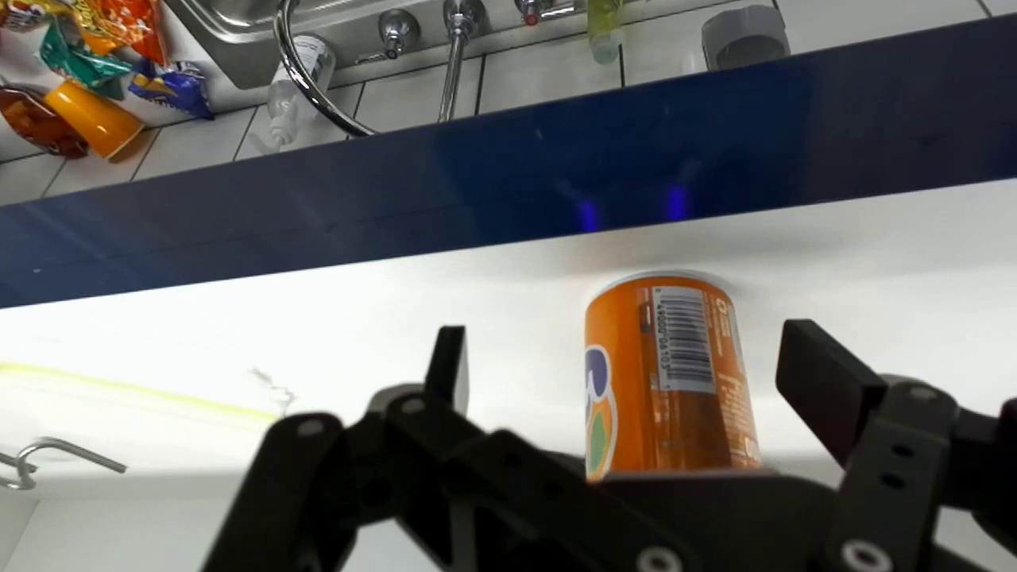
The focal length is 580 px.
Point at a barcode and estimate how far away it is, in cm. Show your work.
Pixel: (683, 356)
Endpoints: (656, 343), (708, 337)
Size in pixels = √((708 − 656)² + (343 − 337)²) = 52 px
True size ≈ 1.8 cm
Depth = focal length × true size / size in pixels = 580 × 1.8 / 52 = 20.1 cm
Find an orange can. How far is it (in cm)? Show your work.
Pixel: (669, 411)
Endpoints: (585, 379), (744, 367)
Size in pixels = √((744 − 585)² + (379 − 367)²) = 159 px
True size ≈ 5.4 cm
Depth = focal length × true size / size in pixels = 580 × 5.4 / 159 = 19.7 cm
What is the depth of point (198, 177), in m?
0.28
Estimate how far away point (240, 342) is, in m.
0.28
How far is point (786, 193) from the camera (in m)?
0.18
